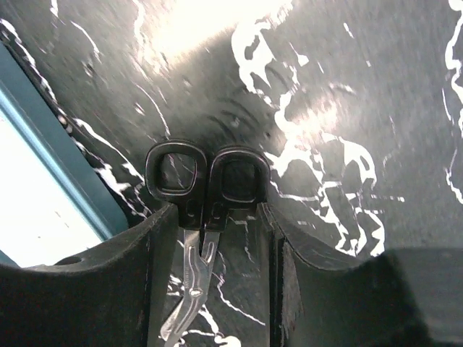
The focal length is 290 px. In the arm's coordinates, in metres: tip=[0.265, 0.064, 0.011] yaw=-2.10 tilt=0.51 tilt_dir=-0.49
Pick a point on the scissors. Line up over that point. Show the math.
Scissors: pixel (203, 204)
Spot straight below the gripper: (216, 208)
Offset right in the image: about -0.007 m
Offset up in the image: about 0.002 m
Image right, in the arm's axes = (cos(yaw), sin(yaw)) = (cos(-2.10), sin(-2.10)) = (-0.505, -0.863)
Image up, in the arm's axes = (-sin(yaw), cos(yaw)) = (0.863, -0.505)
Move = offset right * image right + offset up * image up = -0.007 * (-0.505, -0.863) + 0.002 * (0.863, -0.505) = (0.005, 0.005) m
New position = tip + move = (0.265, 0.064) + (0.005, 0.005) = (0.270, 0.069) m
Distance to move = sqrt(0.005^2 + 0.005^2) = 0.007 m
Lined up before the move (within 0.02 m)? 0.007 < 0.02, so yes
